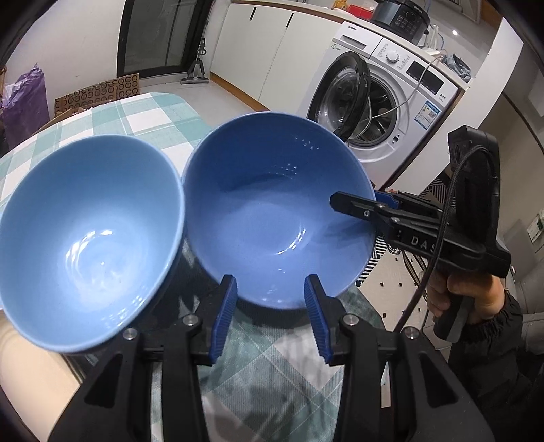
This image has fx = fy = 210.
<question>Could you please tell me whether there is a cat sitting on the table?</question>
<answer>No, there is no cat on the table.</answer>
<question>what's the real distance the darker bowl at (272,211) to the washing machine at (374,102)
(in inches) Number only.</question>
<answer>34.2</answer>
<question>What's the camera's distance to the green-and-white checked cloth at (153,112) (inches)? Number only.</question>
<answer>12.7</answer>
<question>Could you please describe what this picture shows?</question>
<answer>A black gripper reaches toward two blue bowls on a checked tablecloth, while a person's hand holds another black device at the right and a white front-loading washing machine stands in the background.</answer>
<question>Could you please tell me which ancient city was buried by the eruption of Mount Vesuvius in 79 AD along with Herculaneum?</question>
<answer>Pompeii was buried by that eruption along with Herculaneum.</answer>
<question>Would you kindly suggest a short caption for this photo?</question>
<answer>Gripper reaching toward blue bowls</answer>
